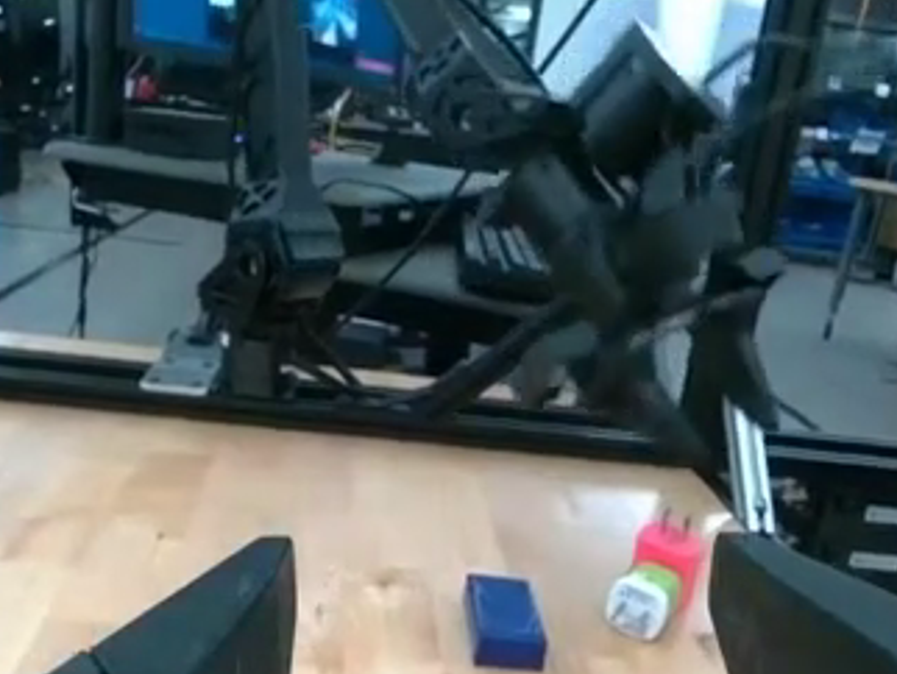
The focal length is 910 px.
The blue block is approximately 3.6 cm in width.
